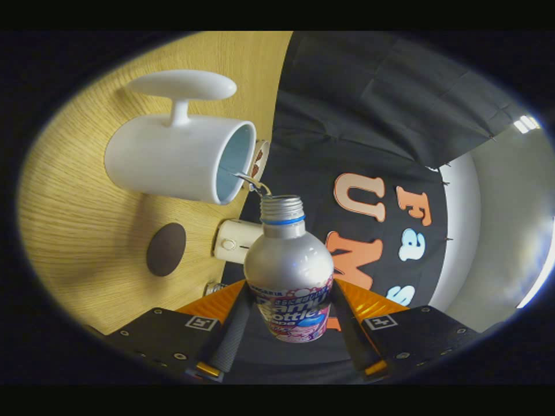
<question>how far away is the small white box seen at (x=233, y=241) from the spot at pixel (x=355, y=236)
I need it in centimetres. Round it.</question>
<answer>It comes to 59 cm.</answer>
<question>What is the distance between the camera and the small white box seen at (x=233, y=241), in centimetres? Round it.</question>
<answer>Estimated at 49 cm.</answer>
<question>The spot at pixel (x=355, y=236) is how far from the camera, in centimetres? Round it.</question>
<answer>Estimated at 82 cm.</answer>
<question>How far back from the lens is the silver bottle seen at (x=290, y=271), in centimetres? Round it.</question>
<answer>The camera is 11 cm from the silver bottle seen at (x=290, y=271).</answer>
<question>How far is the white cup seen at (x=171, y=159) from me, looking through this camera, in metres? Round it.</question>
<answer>About 0.10 m.</answer>
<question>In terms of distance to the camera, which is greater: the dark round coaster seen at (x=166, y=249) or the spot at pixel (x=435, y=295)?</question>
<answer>Looks like the spot at pixel (x=435, y=295).</answer>
